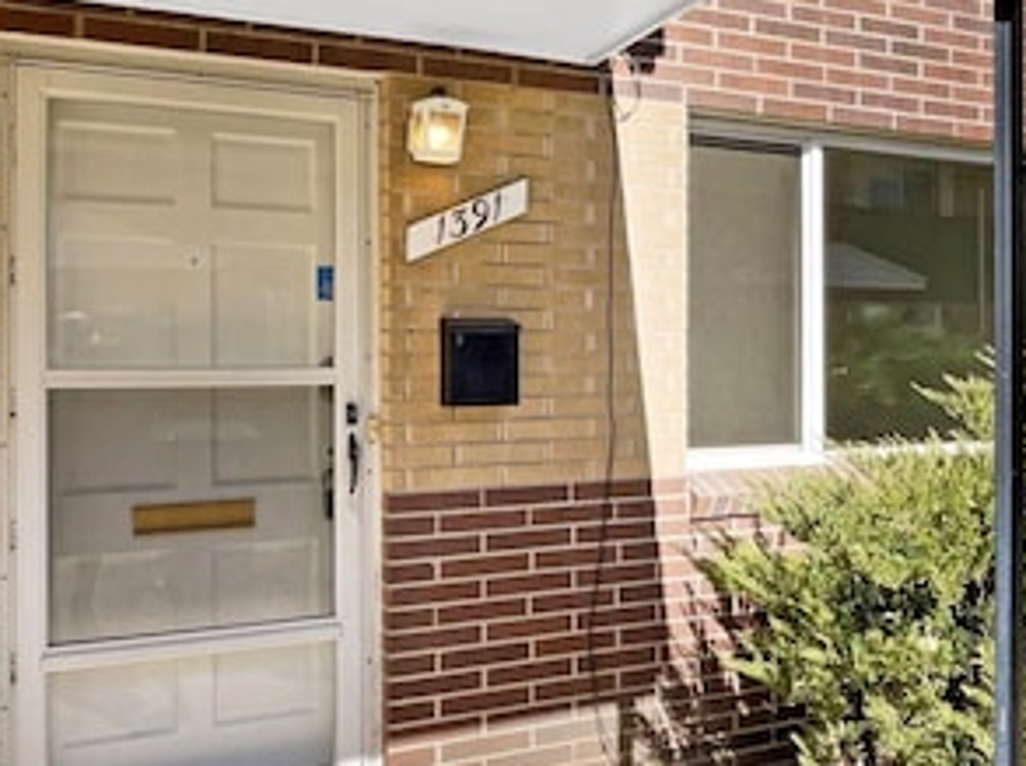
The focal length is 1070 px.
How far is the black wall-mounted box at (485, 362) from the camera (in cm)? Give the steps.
Edge pixels: (480, 317), (480, 408)
True size: about 30.0 cm
Size in the image = 408 - 317 = 91 px
Depth = focal length * true size / size in the image = 1070 * 30.0 / 91 = 352.7 cm
